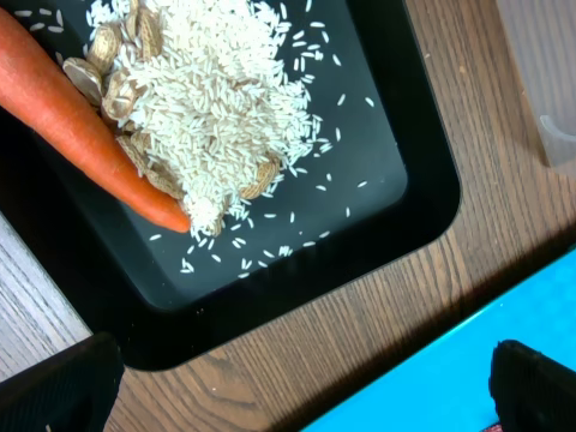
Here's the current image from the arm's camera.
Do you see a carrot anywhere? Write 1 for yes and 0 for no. 1
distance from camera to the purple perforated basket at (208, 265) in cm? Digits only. not found
